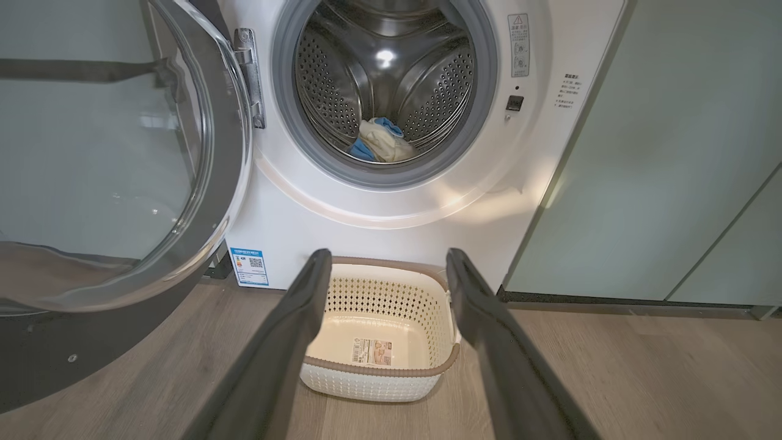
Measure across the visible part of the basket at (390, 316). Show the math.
Real span ≈ 24.9 cm
Edges: (369, 400), (404, 263)
Span in pixels = √((404 − 369)² + (400 − 263)²) = 141 px
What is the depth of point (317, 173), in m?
0.53
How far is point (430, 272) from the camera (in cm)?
60.2
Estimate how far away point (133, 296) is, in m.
0.23
